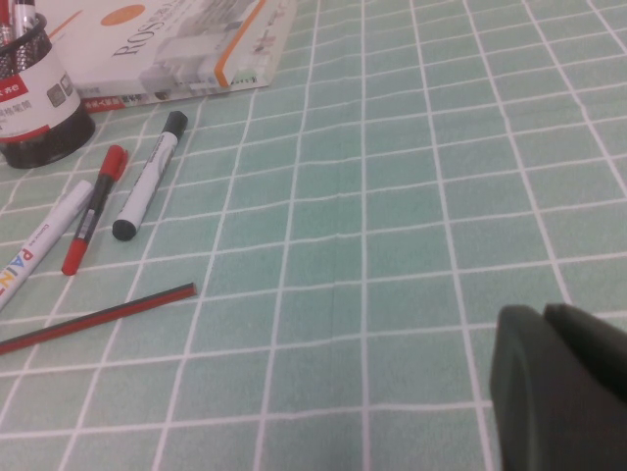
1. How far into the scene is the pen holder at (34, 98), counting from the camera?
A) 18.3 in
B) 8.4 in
A
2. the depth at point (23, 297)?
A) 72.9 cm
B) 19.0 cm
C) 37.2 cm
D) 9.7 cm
C
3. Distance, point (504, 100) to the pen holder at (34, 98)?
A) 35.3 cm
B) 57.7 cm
A
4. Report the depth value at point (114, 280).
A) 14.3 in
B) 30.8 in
A
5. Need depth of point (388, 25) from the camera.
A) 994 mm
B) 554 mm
B
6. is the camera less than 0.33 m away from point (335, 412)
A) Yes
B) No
A
